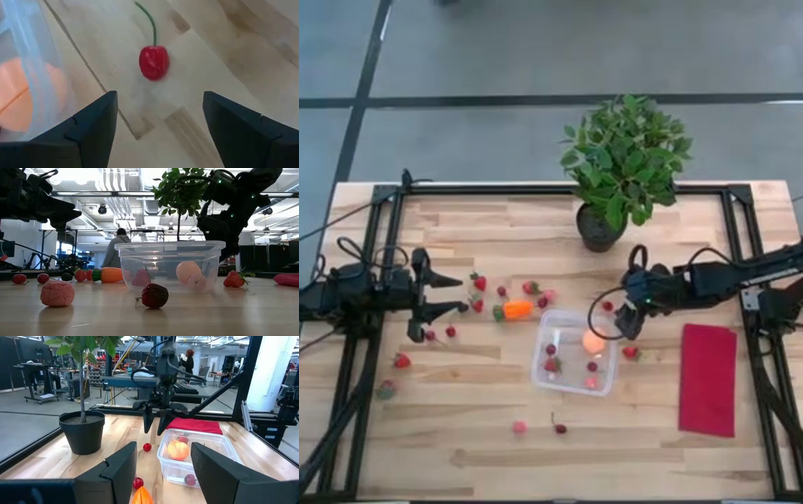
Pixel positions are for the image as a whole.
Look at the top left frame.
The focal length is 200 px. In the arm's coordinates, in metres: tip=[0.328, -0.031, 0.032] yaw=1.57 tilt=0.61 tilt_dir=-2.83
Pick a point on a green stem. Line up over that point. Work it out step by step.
Green stem: at (154, 31)
Spot straight below the gripper: (172, 102)
Offset right in the picture ≈ -0.013 m
Offset up in the picture ≈ 0.057 m
Picture right, in the arm's axes = (cos(yaw), sin(yaw)) = (cos(1.57), sin(1.57)) = (0.001, 1.000)
Picture up, in the arm's axes = (-sin(yaw), cos(yaw)) = (-1.000, 0.001)
Move = offset right * picture right + offset up * picture up = -0.013 * (0.001, 1.000) + 0.057 * (-1.000, 0.001) = (-0.057, -0.013) m
Target = tip + move = (0.328, -0.031) + (-0.057, -0.013) = (0.271, -0.044) m
Distance to move = sqrt((-0.057)^2 + (-0.013)^2) = 0.058 m
Already lined up (within 0.02 m)? 0.058 >= 0.02, so no
